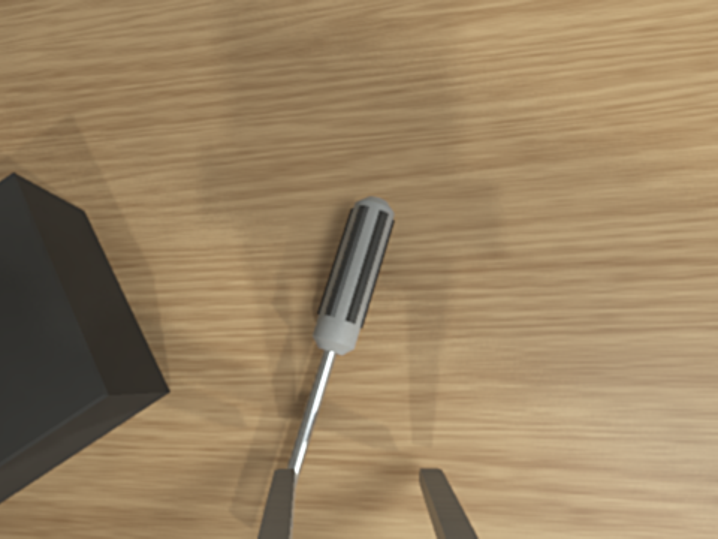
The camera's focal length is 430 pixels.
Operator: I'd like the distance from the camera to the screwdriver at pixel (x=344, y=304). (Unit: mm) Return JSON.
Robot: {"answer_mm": 133}
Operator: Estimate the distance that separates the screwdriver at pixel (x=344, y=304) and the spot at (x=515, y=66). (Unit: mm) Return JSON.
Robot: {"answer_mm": 109}
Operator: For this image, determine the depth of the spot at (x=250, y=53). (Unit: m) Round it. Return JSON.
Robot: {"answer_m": 0.18}
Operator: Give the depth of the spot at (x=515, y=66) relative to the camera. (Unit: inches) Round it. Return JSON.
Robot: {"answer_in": 6}
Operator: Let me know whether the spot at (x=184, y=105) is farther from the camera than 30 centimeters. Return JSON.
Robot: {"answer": false}
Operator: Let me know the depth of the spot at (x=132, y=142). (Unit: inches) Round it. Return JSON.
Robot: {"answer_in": 7}
